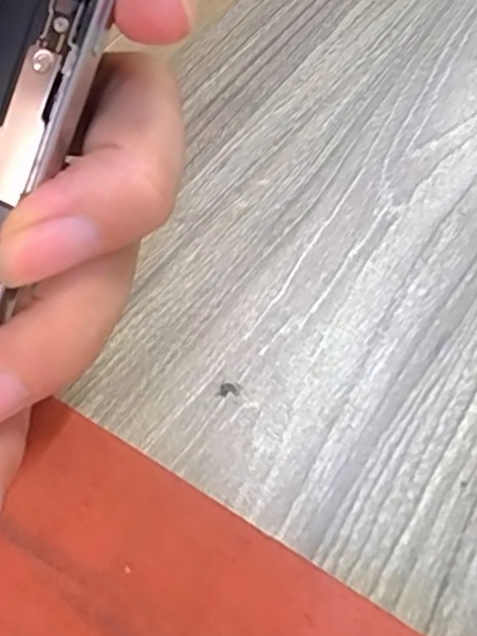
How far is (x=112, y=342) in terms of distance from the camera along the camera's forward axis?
19.7cm

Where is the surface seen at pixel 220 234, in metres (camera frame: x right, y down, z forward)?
(-0.006, -0.028, 0.214)

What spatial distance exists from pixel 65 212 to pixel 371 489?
0.123 m

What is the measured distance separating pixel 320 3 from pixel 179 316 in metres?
0.150

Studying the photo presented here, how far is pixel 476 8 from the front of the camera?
27.0 cm

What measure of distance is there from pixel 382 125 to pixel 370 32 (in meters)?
0.047

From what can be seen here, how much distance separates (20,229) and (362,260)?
0.448 ft

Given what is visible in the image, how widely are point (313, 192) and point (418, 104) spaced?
58mm

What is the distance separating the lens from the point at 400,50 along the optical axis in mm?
254

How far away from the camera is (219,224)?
0.215 metres

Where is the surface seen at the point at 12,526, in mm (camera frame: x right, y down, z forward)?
(-46, 40, 139)

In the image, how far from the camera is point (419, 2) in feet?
0.873

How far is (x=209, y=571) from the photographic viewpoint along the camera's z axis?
143 mm

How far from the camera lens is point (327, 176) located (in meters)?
0.229

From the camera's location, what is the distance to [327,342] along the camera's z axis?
0.208 metres

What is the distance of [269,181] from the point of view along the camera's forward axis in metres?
0.225

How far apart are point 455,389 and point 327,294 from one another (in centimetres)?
4.1

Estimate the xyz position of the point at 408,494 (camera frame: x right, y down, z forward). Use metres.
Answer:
(0.041, 0.041, 0.197)
